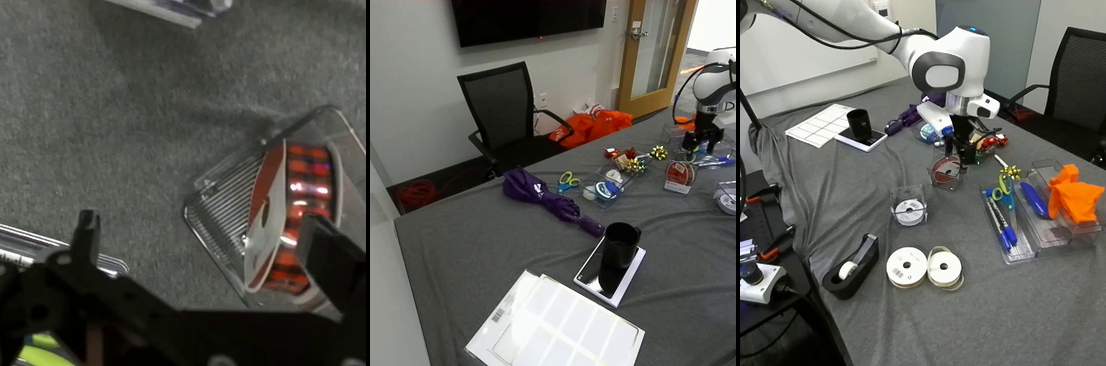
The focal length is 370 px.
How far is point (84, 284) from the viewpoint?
0.097 m

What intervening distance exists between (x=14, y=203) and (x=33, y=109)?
2.87 inches

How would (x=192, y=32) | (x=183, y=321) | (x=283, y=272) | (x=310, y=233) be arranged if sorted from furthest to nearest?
(x=192, y=32) > (x=283, y=272) > (x=310, y=233) > (x=183, y=321)

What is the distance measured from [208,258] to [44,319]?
199mm

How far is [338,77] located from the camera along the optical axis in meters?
0.278

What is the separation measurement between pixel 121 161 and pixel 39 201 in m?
0.069

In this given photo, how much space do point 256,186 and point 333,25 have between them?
0.120 metres

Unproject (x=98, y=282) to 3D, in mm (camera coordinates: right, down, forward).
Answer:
(-22, 26, 96)

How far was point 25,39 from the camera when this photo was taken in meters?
0.247

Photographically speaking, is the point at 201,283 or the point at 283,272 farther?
the point at 201,283

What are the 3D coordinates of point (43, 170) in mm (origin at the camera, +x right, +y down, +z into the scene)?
(-104, -9, 268)

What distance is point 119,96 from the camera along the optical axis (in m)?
0.263

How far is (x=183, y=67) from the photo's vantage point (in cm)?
26.4

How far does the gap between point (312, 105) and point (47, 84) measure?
18.9 cm

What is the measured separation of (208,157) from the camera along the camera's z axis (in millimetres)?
279

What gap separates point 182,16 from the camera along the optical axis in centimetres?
19.8

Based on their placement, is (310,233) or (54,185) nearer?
(310,233)

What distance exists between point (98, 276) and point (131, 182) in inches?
6.98

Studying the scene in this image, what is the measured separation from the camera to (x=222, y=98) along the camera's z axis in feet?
0.891

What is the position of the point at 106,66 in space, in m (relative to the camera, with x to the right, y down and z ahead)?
(-0.054, -0.082, 0.258)

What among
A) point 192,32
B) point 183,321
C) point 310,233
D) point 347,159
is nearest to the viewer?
point 183,321

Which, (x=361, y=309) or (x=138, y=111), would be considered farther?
(x=138, y=111)

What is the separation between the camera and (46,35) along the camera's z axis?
0.248m
